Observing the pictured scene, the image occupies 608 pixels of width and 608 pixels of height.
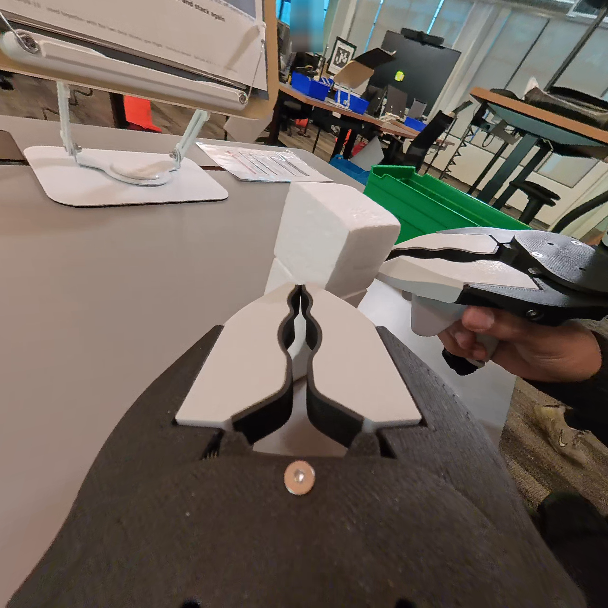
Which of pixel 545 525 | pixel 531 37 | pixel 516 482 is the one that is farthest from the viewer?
pixel 531 37

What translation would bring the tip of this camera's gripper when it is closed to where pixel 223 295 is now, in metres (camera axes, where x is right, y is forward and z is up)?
(-0.082, 0.120, -0.001)

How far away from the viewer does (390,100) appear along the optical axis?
10.889ft

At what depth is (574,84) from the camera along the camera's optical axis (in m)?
3.988

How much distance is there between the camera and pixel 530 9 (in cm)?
419.3

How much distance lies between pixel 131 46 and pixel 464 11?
761.4 cm

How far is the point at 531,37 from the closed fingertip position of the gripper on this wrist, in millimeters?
7398

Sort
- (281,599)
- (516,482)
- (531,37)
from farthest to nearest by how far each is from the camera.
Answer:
(531,37) > (516,482) > (281,599)

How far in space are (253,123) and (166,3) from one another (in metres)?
2.573

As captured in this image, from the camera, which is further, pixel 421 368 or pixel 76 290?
pixel 76 290

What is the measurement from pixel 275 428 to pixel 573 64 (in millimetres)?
6782

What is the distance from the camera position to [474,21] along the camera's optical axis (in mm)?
4748

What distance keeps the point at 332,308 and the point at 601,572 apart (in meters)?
0.307

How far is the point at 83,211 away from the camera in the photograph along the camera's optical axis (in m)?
0.292

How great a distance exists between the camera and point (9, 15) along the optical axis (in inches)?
7.46

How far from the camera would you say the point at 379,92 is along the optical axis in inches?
146.74

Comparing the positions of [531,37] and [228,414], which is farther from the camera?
[531,37]

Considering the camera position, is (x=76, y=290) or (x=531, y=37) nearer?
(x=76, y=290)

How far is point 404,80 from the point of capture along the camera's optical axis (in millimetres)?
4506

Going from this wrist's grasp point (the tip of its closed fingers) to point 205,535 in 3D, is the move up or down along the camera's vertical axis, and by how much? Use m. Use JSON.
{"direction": "down", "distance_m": 0.048}

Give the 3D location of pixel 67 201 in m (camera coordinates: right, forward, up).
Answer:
(-0.268, 0.289, 0.116)

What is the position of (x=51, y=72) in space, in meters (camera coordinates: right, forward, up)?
(-0.214, 0.216, 0.196)

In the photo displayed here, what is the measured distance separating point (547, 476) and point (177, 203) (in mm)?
1624

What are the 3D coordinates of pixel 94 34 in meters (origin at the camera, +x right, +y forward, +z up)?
(-0.181, 0.220, 0.232)

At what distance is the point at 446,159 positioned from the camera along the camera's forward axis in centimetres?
451.8

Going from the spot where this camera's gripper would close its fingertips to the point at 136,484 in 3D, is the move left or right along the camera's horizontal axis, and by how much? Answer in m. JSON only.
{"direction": "left", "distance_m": 0.033}

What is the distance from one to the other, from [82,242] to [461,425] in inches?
13.35
